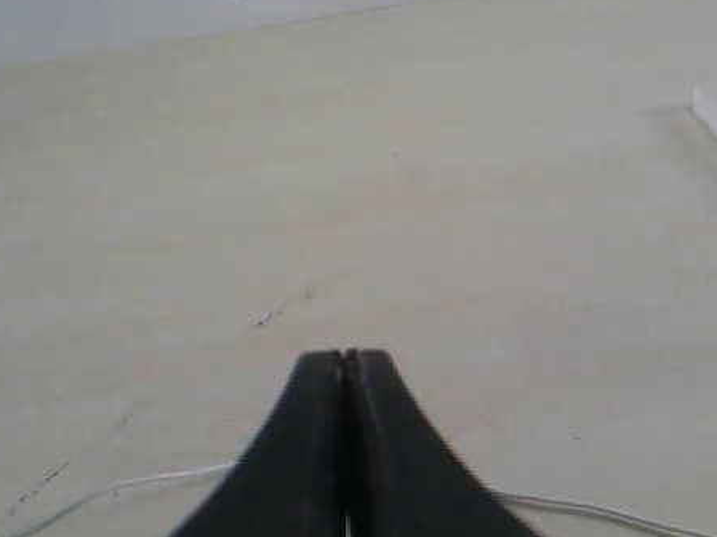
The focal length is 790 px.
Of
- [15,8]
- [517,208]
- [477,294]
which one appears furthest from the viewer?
[15,8]

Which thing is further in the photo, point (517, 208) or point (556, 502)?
point (517, 208)

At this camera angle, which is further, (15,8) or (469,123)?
(15,8)

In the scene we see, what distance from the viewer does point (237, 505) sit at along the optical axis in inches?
3.08

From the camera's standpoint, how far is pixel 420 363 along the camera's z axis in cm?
35.5

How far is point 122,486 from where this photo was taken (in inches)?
12.73

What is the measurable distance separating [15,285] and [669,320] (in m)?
0.33

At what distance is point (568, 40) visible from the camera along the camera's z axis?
57.1 centimetres

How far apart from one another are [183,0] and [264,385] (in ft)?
1.28

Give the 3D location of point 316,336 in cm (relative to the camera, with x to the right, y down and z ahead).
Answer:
(-2.0, 3.2, 37.4)

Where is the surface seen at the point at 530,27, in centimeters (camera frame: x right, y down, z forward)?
(13.1, -18.4, 59.4)

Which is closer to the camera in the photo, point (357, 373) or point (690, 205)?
point (357, 373)

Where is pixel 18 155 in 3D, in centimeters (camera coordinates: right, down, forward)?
(-23.3, -7.7, 53.1)

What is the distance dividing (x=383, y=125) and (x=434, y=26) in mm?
152

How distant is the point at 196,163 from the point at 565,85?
250 mm

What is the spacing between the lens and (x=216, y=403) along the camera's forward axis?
350mm

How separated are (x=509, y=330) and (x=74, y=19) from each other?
45.3cm

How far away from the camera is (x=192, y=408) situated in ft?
1.15

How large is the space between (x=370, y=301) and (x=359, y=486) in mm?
292

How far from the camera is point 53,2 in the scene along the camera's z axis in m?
0.61

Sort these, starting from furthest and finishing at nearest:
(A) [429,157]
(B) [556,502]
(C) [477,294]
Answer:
(A) [429,157] > (C) [477,294] > (B) [556,502]

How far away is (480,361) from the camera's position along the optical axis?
0.35 metres

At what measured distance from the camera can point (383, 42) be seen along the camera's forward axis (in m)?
0.60
